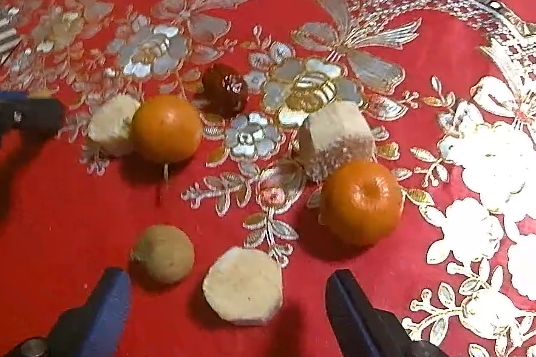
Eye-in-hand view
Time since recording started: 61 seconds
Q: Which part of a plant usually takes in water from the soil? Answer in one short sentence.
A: The roots take in water from the soil.
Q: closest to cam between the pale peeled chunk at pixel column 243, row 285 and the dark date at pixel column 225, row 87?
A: pale peeled chunk
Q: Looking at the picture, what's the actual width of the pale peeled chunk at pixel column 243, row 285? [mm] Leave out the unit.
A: 31
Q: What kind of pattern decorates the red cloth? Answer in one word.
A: Floral
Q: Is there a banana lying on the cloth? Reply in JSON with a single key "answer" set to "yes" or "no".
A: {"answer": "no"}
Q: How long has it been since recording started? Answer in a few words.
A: 61 seconds
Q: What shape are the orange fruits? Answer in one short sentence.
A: The orange fruits are round.
